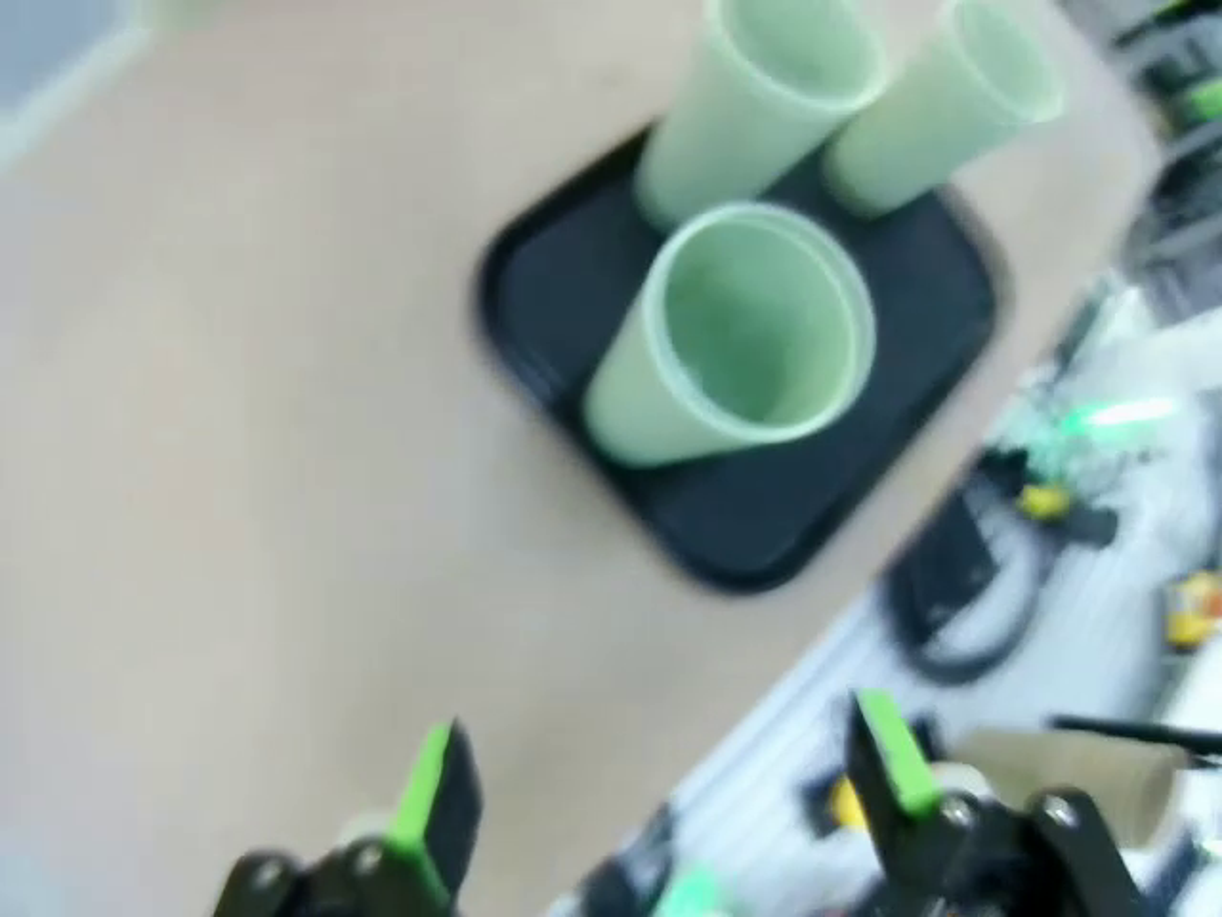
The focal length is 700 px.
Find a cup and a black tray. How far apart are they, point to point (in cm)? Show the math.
Cup: at (745, 344), depth ≈ 33.9 cm
Black tray: at (745, 516), depth ≈ 40.5 cm
Difference in the image plane ≈ 9.0 cm
Depth difference = 40.5 - 33.9 = 6.6 cm
Distance = sqrt(difference in the image plane^2 + depth difference^2) = sqrt(9.0^2 + 6.6^2) = 11.2 cm
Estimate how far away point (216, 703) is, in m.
0.326
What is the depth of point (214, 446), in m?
0.340
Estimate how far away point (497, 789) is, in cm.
36.0
